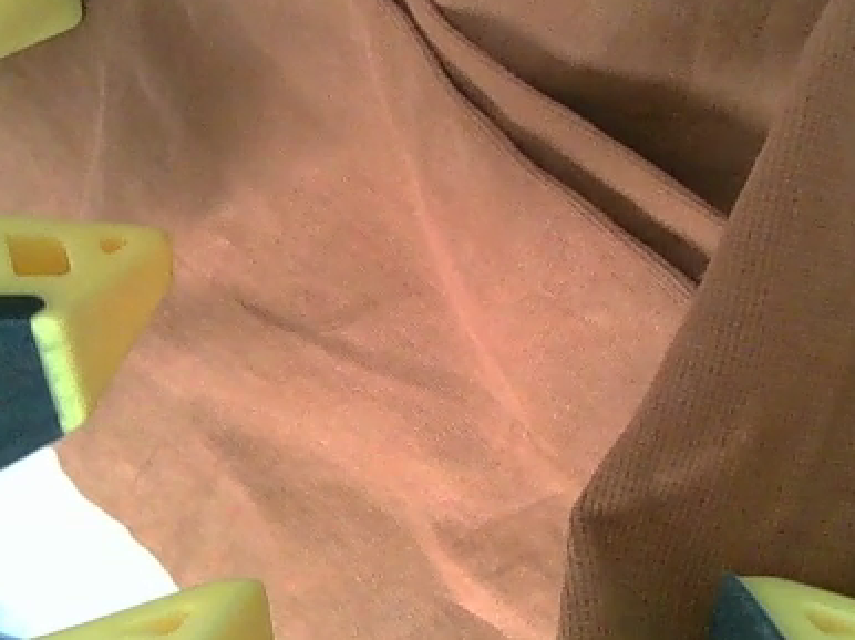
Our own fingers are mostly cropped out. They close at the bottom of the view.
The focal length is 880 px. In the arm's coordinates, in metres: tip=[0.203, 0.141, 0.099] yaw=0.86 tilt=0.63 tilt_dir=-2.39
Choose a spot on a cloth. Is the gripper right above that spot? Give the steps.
Cloth: pixel (568, 116)
Spot straight below the gripper: (743, 367)
Error right in the image ≈ -0.036 m
Error up in the image ≈ 0.039 m
Image right, in the arm's axes = (cos(yaw), sin(yaw)) = (cos(0.86), sin(0.86)) = (0.652, 0.758)
Image up, in the arm's axes = (-sin(yaw), cos(yaw)) = (-0.758, 0.652)
Move = error right × image right + error up × image up = -0.036 × (0.652, 0.758) + 0.039 × (-0.758, 0.652) = (-0.053, -0.002) m
Target = tip + move = (0.203, 0.141) + (-0.053, -0.002) = (0.150, 0.139) m
Distance to move = √((-0.053)² + (-0.002)²) = 0.053 m
Lined up (within 0.02 m)? 0.053 ≥ 0.02, so no
